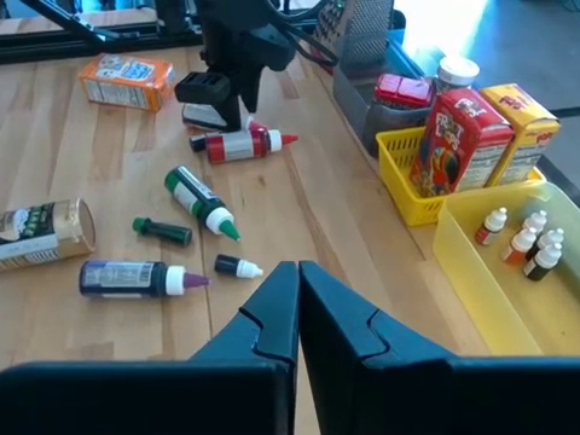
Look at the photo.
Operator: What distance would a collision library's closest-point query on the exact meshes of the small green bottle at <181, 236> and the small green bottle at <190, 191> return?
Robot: 0.5 inches.
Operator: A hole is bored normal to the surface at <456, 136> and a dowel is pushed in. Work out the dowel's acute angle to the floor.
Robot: 1°.
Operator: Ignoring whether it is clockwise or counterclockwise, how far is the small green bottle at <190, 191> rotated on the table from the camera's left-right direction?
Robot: 46°.
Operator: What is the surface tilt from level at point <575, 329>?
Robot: 4°.
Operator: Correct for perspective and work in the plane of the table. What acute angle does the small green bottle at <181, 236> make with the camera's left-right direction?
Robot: 17°.
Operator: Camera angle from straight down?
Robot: 40°.
